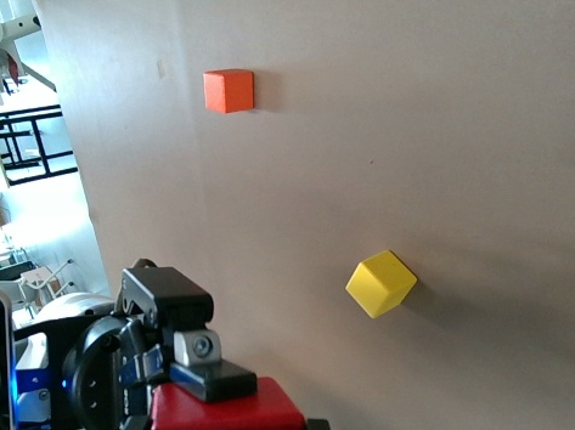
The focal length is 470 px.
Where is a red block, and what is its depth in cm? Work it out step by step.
Pixel: (229, 89)
Edges: (204, 91), (253, 91)
Size in pixels = 253 - 204 = 49 px
Physical size ≈ 6.9 cm
Distance from the camera = focal length · physical size / size in pixels = 470 · 6.9 / 49 = 66.2 cm
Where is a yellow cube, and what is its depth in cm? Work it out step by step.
Pixel: (379, 283)
Edges: (358, 304), (400, 262)
Size in pixels = √((400 - 358)² + (304 - 262)²) = 59 px
Physical size ≈ 6.7 cm
Distance from the camera = focal length · physical size / size in pixels = 470 · 6.7 / 59 = 53.4 cm
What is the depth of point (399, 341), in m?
0.58
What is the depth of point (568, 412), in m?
0.43
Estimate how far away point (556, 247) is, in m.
0.39
